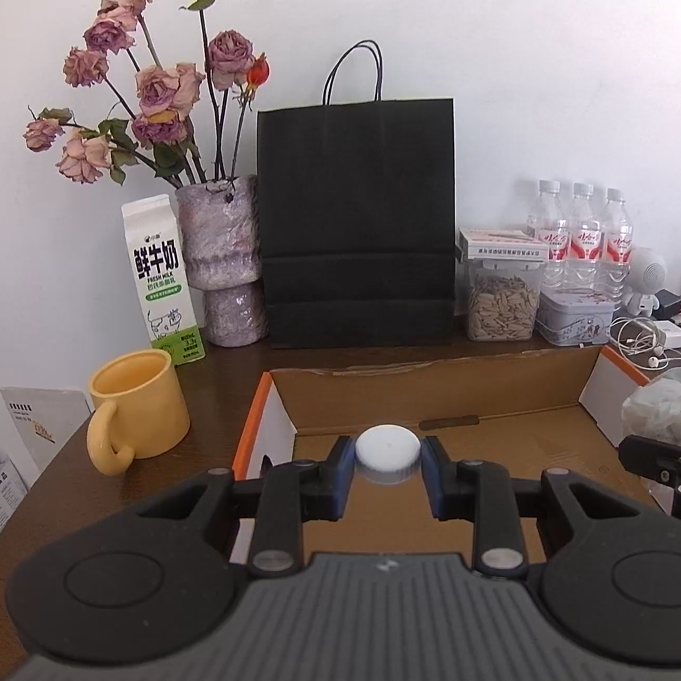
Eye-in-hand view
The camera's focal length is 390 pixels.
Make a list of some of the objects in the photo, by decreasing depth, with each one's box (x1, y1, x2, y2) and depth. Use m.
plastic water bottle: [526, 180, 569, 290], 0.546 m
plastic water bottle: [566, 183, 602, 290], 0.538 m
plastic water bottle: [599, 188, 633, 308], 0.532 m
clear plastic food container: [461, 230, 548, 341], 0.477 m
black paper bag: [258, 41, 455, 347], 0.461 m
flower vase: [176, 176, 268, 347], 0.451 m
milk carton: [122, 194, 205, 365], 0.413 m
open cardboard box: [233, 347, 653, 563], 0.374 m
dried pink rose: [132, 115, 188, 149], 0.328 m
dried pink rose: [57, 129, 112, 184], 0.308 m
dried pink rose: [208, 30, 254, 91], 0.306 m
yellow mug: [86, 349, 190, 476], 0.300 m
dried pink rose: [136, 63, 205, 122], 0.295 m

